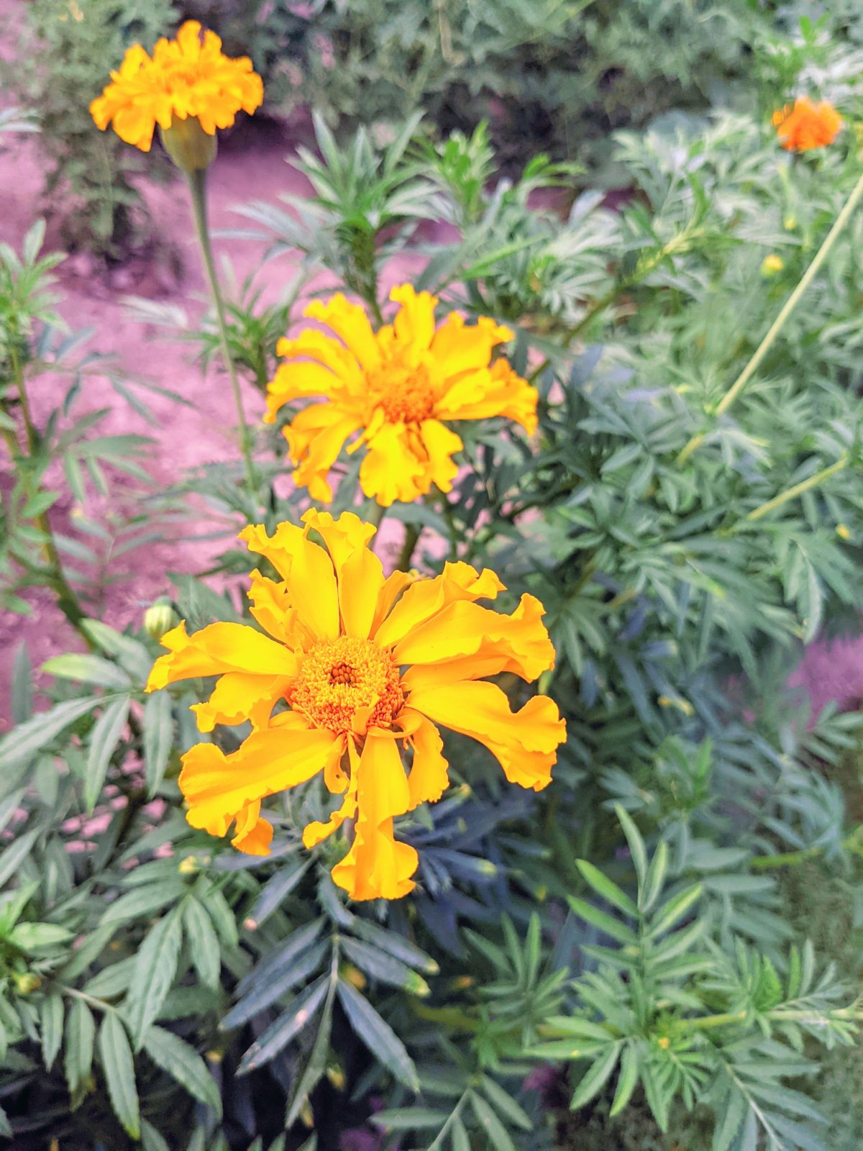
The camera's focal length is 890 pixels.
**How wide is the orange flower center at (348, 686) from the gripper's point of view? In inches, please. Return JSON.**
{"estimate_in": 0.7}

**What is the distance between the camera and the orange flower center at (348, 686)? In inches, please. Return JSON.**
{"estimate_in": 6.8}

